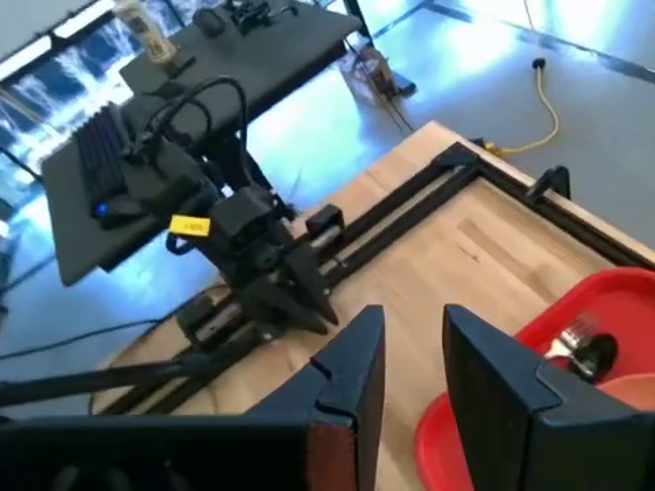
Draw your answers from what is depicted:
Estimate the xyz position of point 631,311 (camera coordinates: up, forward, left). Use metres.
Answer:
(-0.078, 0.478, -0.355)

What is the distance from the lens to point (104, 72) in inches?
125.50

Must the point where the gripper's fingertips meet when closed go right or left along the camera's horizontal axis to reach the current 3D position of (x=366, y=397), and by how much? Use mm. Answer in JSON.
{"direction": "left", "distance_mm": 17}

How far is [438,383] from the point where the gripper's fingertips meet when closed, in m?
0.47

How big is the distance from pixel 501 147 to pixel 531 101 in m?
0.34

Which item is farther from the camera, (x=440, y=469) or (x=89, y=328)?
(x=89, y=328)

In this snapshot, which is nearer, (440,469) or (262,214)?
(262,214)

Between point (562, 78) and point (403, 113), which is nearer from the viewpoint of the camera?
point (562, 78)

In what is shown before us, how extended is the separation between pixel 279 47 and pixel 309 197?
1322mm

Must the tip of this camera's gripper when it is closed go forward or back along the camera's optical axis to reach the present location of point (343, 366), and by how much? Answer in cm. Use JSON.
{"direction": "back", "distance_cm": 3.6}

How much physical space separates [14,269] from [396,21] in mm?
3210

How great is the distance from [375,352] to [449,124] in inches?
91.91

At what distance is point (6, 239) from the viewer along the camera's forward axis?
141.71 inches

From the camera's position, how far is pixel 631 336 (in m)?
0.46

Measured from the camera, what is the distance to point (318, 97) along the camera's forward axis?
2.91 meters

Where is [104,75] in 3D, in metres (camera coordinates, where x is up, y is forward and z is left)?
(1.166, 3.198, 1.517)

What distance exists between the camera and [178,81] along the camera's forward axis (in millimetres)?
1099

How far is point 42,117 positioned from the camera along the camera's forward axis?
10.331ft

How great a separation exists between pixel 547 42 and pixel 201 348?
8.257 feet

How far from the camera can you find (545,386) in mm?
63

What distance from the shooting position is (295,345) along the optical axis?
2.176 ft

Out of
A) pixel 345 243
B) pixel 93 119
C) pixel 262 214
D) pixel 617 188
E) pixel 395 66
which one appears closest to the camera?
pixel 262 214

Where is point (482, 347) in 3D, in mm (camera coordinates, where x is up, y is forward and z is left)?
(-18, 78, -28)

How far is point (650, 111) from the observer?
68.45 inches

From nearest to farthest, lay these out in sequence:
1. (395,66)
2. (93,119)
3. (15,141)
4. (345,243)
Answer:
(345,243), (93,119), (395,66), (15,141)

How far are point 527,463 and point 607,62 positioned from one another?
8.441 ft

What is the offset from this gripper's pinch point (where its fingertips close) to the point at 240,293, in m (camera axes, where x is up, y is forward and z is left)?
(-0.024, 0.294, 0.098)
